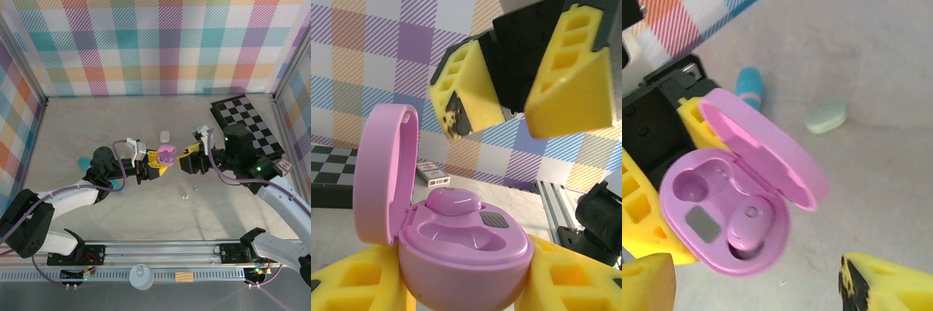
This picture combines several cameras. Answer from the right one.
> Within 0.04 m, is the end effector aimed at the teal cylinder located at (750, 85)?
no
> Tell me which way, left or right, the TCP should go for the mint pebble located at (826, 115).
right
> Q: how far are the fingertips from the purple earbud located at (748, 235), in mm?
about 31 mm
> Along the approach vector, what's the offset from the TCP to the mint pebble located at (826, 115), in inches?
about 13.7 in
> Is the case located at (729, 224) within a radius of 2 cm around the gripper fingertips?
no
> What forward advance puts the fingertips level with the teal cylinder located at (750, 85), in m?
about 0.437 m
